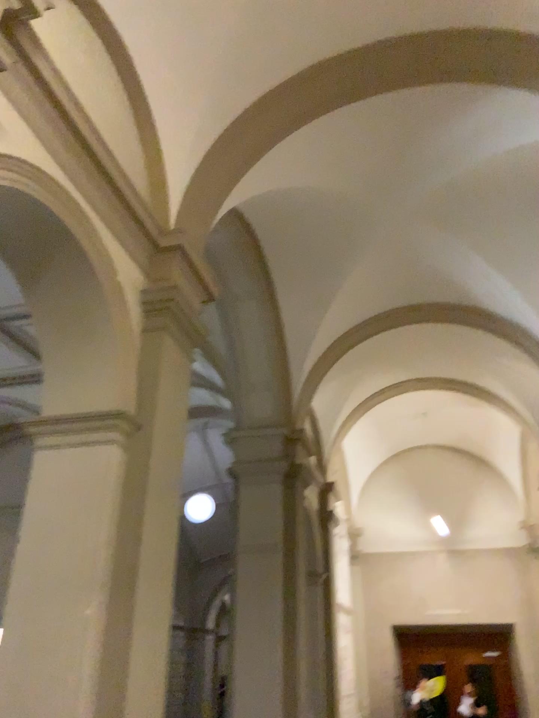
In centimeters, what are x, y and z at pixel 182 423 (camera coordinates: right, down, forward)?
(-65, 49, 447)

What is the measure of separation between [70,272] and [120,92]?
161 cm

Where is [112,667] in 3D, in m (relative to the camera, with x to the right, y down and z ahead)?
(-0.89, 1.75, 3.39)

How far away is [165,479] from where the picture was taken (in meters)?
4.09

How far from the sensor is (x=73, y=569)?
350cm

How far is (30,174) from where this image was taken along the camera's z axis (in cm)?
326

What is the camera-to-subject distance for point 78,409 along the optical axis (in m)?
4.02

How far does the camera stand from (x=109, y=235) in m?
4.03

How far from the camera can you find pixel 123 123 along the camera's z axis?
4.55m

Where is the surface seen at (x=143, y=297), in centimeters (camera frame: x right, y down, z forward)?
(-91, -43, 430)

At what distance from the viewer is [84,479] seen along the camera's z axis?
3.76 meters

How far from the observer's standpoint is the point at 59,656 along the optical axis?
3.29 meters

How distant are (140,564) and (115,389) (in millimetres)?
1122

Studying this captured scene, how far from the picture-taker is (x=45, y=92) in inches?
131

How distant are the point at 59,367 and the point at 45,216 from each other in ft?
3.58
